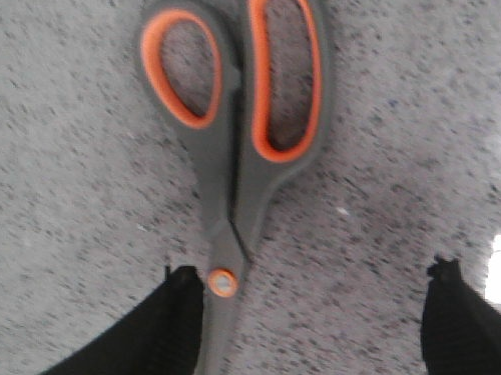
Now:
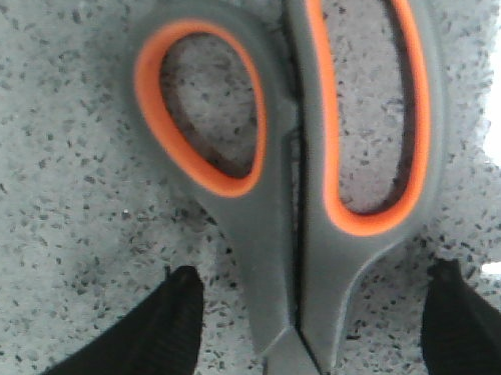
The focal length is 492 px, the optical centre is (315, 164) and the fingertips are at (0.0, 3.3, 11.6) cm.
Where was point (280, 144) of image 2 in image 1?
[228, 95]
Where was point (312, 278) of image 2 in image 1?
[242, 188]
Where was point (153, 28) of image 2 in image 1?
[157, 13]
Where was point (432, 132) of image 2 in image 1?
[321, 96]
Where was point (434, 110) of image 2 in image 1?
[323, 82]
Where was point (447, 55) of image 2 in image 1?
[340, 50]
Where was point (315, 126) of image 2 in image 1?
[251, 86]
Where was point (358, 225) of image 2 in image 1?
[273, 155]
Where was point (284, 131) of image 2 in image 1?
[231, 87]
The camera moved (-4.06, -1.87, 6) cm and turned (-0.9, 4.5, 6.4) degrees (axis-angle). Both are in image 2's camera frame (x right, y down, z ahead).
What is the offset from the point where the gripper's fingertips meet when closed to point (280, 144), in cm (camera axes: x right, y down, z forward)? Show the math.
Same point in image 1: (228, 95)
Lens distortion: small
Corrected for the turn = (228, 95) rotated by (0.9, -4.5, -6.4) degrees = (180, 98)
Parallax in x = 180 - 280 = -100 px
Pixels from centre = 180 - 315 = -135 px
Depth = (focal length * move right - pixels from centre * move ahead) / parallax = (492 * (-4.06) - (-135) * 6) / (-100) = (-1997.52 - (-810)) / (-100) = -1187.52 / (-100) = 11.9 cm
Right of the camera = (x - centre x) * depth / focal length = (280 - 315) * 11.9 / 492 = -0.8 cm
Down from the camera = (y - centre y) * depth / focal length = (144 - 164) * 11.9 / 492 = -0.5 cm
Offset = (right, down, depth) - fingertips = (-0.8, -0.5, 11.9) - (0.0, 3.3, 11.6) = (-0.8, -3.8, 0.3) cm
Between the fingers? no
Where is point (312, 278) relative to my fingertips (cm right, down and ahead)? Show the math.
Same point in image 1: (242, 188)
Lens distortion: small
Corrected for the turn = (242, 188) rotated by (0.9, -4.5, -6.4) degrees = (205, 191)
Parallax in x = 205 - 312 = -107 px
Pixels from centre = 205 - 315 = -110 px
Depth = (focal length * move right - pixels from centre * move ahead) / parallax = (492 * (-4.06) - (-110) * 6) / (-107) = (-1997.52 - (-660)) / (-107) = -1337.52 / (-107) = 12.5 cm
Right of the camera = (x - centre x) * depth / focal length = (312 - 315) * 12.5 / 492 = -0.1 cm
Down from the camera = (y - centre y) * depth / focal length = (278 - 164) * 12.5 / 492 = 2.9 cm
Offset = (right, down, depth) - fingertips = (-0.1, 2.9, 12.5) - (0.0, 3.3, 11.6) = (-0.1, -0.4, 0.9) cm
Between the fingers? maybe
